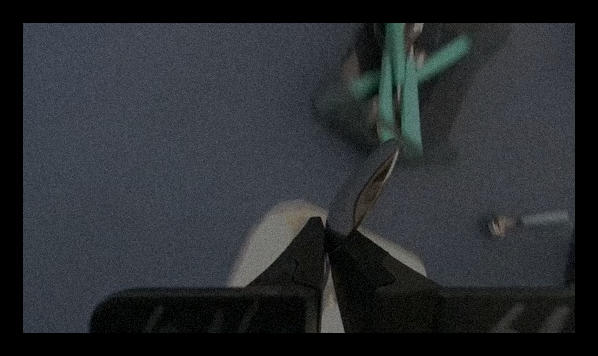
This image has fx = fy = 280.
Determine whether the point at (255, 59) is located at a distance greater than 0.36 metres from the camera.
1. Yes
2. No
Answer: 2
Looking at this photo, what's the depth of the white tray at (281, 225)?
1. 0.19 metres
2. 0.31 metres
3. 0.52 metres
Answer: 1
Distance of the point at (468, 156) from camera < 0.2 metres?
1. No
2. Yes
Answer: 1
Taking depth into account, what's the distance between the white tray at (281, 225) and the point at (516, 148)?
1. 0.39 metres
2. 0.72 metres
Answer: 1
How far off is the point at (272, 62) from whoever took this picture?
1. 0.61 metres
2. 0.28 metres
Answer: 2
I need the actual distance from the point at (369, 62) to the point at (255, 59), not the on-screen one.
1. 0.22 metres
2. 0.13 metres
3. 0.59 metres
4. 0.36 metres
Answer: 2
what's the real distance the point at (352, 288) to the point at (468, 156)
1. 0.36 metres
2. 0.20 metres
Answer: 1
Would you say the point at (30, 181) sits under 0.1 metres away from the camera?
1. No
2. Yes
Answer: 1
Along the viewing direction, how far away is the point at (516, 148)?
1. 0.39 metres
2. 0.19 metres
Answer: 1
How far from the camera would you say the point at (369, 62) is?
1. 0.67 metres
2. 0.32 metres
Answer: 2
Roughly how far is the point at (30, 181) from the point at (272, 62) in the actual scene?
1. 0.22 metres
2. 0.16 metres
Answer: 1
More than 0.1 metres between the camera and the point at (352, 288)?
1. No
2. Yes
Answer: 1
